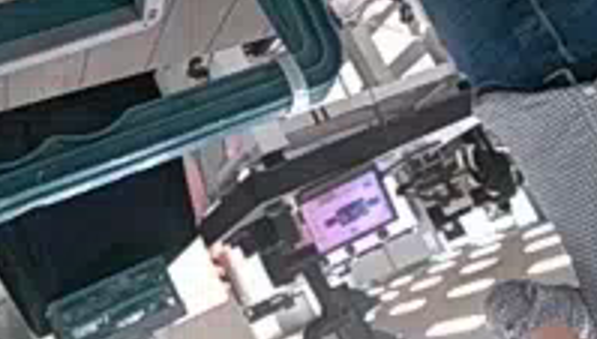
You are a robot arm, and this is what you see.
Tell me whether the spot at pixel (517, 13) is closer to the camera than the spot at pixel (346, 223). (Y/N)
Y
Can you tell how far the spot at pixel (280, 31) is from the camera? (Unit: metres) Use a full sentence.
Looking through the camera, the spot at pixel (280, 31) is about 0.19 m away.
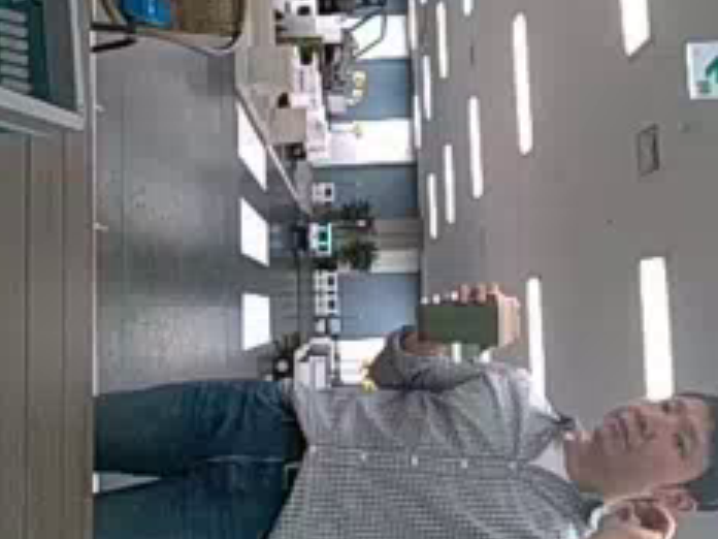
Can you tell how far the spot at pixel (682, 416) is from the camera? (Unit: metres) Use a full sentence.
Looking through the camera, the spot at pixel (682, 416) is about 1.15 m away.
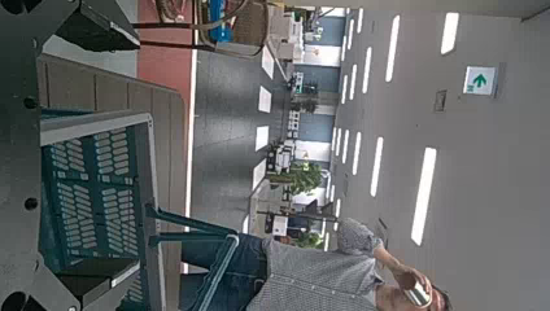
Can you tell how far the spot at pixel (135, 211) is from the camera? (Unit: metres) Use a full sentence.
Looking through the camera, the spot at pixel (135, 211) is about 0.37 m away.
